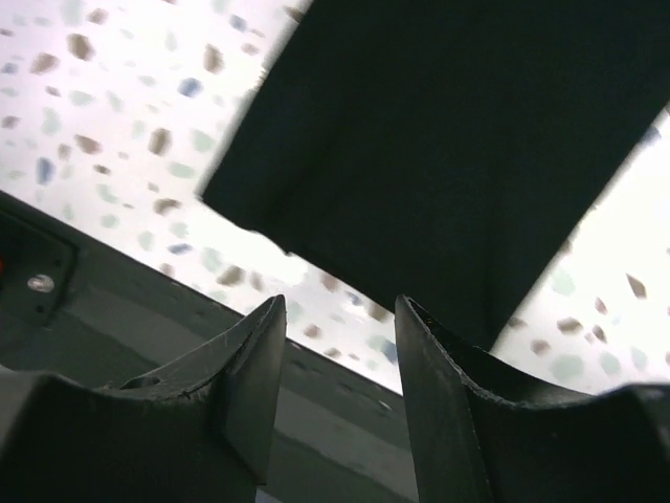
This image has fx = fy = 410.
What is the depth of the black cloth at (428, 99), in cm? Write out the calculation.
Real size ≈ 22.0 cm
Opposite edges: (299, 28), (598, 193)
Size in the image = √((598 - 299)² + (193 - 28)²) = 342 px
Distance = focal length · real size / size in the image = 410 · 22.0 / 342 = 26.4 cm
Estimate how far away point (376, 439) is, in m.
0.29
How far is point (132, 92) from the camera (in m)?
0.30
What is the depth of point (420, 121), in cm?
26.7
